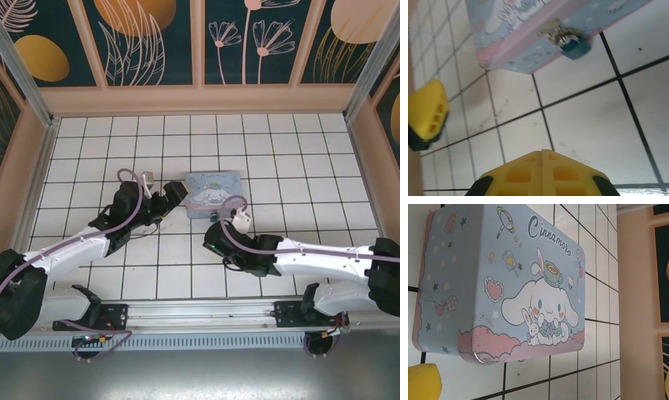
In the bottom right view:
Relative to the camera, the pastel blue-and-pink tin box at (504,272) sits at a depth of 0.169 m.
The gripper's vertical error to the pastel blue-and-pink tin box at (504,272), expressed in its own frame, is 0.009 m up.
